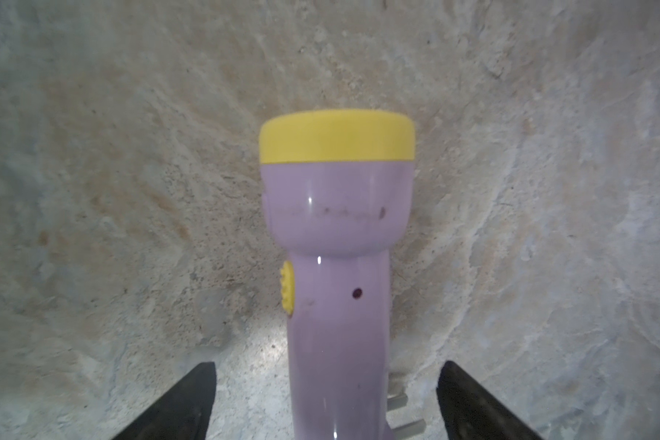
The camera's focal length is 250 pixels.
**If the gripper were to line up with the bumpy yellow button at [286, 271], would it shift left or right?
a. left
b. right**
a.

